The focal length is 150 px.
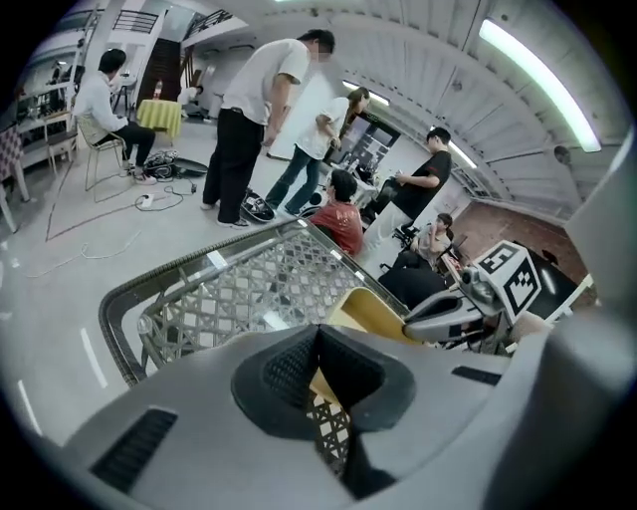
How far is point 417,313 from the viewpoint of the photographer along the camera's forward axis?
18.5 cm

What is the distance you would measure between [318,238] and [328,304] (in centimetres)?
25.5

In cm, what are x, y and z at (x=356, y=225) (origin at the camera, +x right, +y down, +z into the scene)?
(32.1, -21.4, 116.0)

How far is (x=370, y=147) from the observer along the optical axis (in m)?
4.122

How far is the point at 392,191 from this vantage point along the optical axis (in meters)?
2.247

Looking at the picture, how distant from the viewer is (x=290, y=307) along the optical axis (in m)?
0.311

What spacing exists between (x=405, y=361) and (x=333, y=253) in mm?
482

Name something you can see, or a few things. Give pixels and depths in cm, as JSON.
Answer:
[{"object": "tan container", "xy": [363, 311], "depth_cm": 20.1}, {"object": "basket", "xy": [239, 289], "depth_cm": 27.5}]

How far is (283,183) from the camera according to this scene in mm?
1475

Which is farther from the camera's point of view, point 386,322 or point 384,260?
point 384,260

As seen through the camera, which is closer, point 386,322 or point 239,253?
point 386,322

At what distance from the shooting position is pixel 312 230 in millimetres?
554

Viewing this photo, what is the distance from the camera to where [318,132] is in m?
1.207

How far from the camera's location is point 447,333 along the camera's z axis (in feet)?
0.436

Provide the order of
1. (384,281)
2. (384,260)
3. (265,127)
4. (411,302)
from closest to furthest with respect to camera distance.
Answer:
1. (265,127)
2. (411,302)
3. (384,281)
4. (384,260)

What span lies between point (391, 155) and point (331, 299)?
525.6 centimetres

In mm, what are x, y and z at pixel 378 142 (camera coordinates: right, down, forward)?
(1976, -3483, 3940)

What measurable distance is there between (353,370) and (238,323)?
0.781ft
